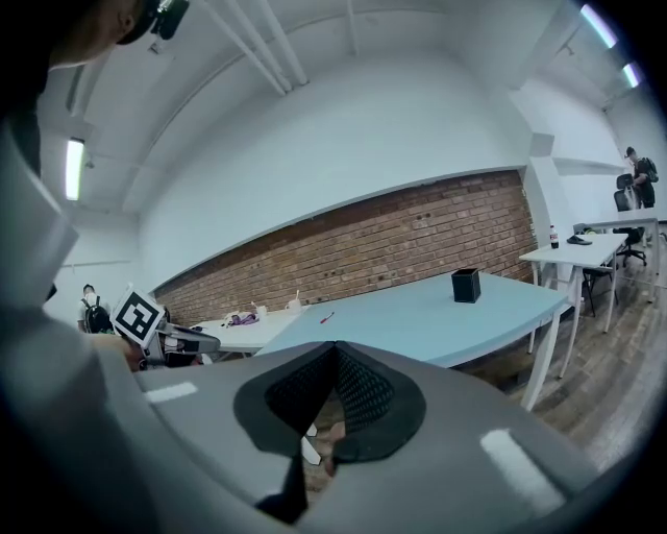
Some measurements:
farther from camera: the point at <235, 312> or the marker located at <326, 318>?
the point at <235, 312>

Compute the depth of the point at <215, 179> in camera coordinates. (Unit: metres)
1.26 metres

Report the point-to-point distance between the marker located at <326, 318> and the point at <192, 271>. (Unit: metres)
1.98 metres

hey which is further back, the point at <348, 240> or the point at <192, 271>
the point at <192, 271>

